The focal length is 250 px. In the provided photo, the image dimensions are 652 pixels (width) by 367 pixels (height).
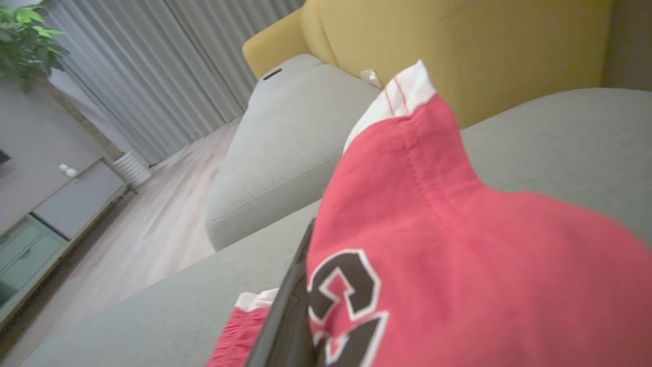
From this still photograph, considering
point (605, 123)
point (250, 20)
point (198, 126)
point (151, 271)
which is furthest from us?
point (198, 126)

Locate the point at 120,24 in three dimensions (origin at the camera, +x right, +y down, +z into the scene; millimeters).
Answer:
(-2353, -2054, 2740)

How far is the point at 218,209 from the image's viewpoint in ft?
1.890

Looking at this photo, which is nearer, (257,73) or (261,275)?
(261,275)

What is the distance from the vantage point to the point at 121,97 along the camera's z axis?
3.144 metres

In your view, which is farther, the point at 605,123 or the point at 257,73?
the point at 257,73

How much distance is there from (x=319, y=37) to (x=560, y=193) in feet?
5.143

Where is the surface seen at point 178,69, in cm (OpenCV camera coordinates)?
(-185.6, -168.8, 308.5)

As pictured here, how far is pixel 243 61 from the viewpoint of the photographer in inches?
124.80

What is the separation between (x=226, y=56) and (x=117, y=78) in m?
1.375

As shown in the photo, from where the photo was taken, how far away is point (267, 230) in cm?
35.5

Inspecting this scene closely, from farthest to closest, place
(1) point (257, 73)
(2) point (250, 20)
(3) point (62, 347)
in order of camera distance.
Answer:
(2) point (250, 20) → (1) point (257, 73) → (3) point (62, 347)

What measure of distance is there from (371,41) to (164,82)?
346.4cm

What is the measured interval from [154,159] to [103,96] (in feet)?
3.165

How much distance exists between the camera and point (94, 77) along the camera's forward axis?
117.06 inches

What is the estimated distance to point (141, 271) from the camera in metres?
1.296

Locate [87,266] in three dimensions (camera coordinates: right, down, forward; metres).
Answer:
(-1.727, 0.454, 1.752)

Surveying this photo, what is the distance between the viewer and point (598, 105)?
0.865ft

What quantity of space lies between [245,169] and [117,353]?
41.8 centimetres

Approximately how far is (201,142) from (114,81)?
1279 mm

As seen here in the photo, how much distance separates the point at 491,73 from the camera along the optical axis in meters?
0.409

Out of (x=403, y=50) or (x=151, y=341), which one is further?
(x=403, y=50)

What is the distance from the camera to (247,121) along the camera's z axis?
101.0cm
